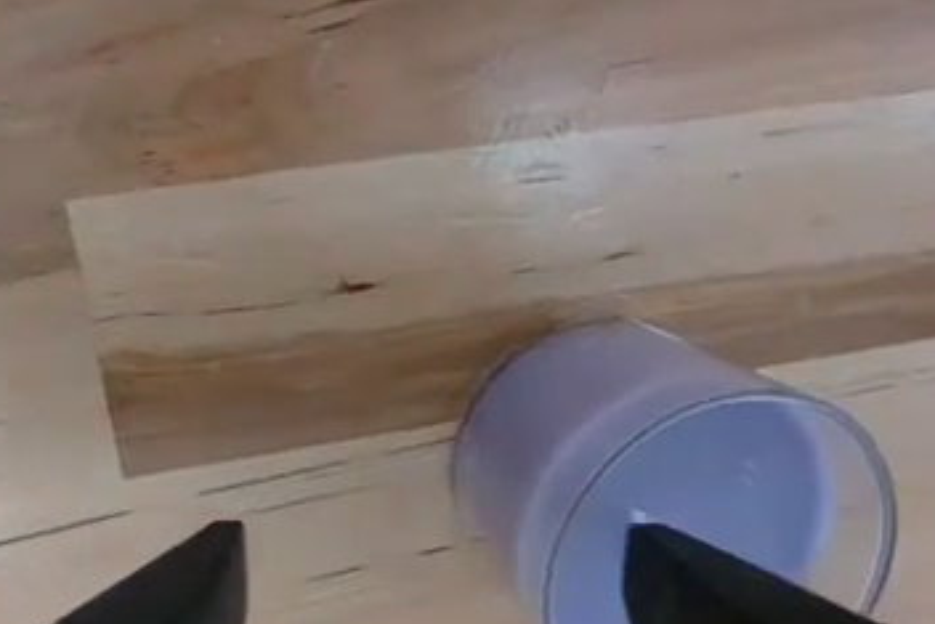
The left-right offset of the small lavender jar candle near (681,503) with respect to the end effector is 4 cm to the right.
